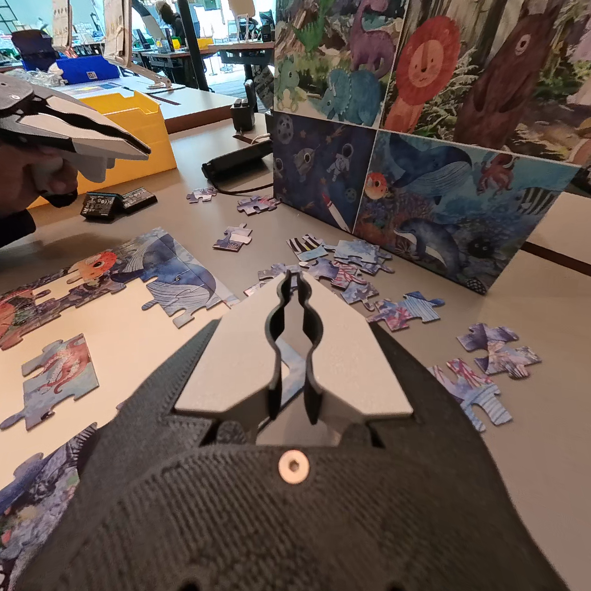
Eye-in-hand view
### Camera-wise, the spot at <395, 465> or the spot at <24, 428>, which is closer?
the spot at <395, 465>

### When you look at this picture and think about how far things are from the camera, which would you say is nearer, the spot at <149, 46> or the spot at <339, 177>?
the spot at <339, 177>

### Is the separation between the spot at <405, 175> and the camera under 50 cm?
yes

### More than 50 cm between the camera and the spot at <1, 348>?
no

